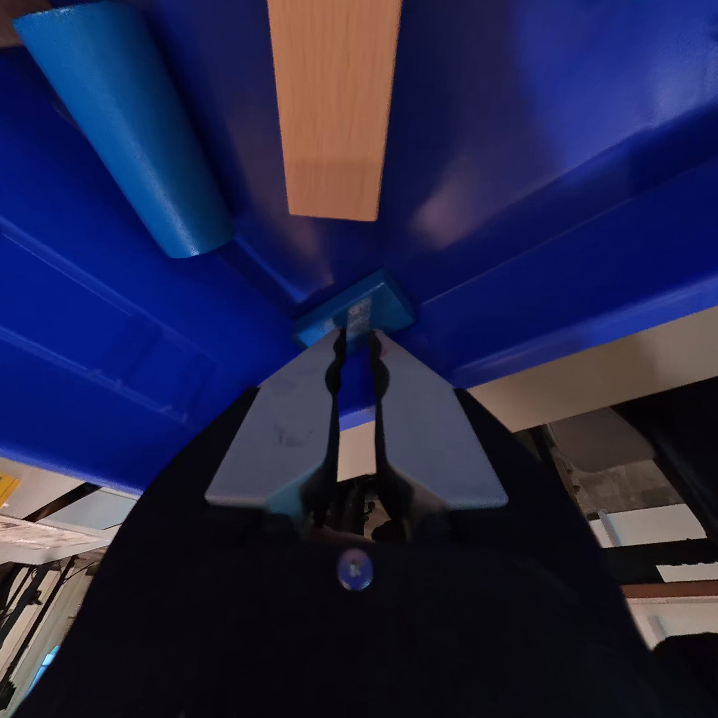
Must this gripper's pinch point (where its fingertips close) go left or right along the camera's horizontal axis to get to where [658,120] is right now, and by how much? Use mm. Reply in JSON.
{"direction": "right", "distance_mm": 102}

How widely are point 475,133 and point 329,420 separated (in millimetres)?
111

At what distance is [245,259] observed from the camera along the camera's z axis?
0.474 feet

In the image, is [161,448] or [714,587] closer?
[161,448]

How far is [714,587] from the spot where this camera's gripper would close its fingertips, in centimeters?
139.6

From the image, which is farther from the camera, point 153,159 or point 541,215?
point 541,215

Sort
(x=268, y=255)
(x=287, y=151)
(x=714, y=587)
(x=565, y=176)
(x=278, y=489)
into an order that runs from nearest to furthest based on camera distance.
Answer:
(x=278, y=489) < (x=287, y=151) < (x=565, y=176) < (x=268, y=255) < (x=714, y=587)

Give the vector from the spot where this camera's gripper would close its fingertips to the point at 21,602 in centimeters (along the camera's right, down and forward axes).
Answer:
(-99.7, 73.3, 73.7)

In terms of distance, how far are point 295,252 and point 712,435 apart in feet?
1.573

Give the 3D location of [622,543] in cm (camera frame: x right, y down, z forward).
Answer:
(213.7, 149.2, 244.0)

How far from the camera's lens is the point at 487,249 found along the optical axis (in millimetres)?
138

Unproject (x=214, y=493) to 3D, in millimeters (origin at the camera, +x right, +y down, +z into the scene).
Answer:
(-31, 29, 65)

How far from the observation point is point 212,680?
0.039 metres

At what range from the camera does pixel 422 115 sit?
103 millimetres

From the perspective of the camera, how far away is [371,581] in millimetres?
49

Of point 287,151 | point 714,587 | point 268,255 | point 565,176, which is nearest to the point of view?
point 287,151

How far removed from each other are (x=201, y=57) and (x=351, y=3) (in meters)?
0.058

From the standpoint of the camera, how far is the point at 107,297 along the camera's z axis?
3.93 inches

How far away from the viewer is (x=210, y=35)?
91 millimetres

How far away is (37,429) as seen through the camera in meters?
0.078

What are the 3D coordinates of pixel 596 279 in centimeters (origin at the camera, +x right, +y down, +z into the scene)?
(8.9, -3.0, 11.3)

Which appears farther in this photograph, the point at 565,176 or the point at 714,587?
the point at 714,587

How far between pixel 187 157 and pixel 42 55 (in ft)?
0.111

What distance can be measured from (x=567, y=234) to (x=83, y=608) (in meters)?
0.182

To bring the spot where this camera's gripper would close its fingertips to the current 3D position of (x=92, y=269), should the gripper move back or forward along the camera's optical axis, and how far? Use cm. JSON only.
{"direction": "back", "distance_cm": 5.5}

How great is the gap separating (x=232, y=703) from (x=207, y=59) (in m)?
0.151

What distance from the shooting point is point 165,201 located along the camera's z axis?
0.099 m
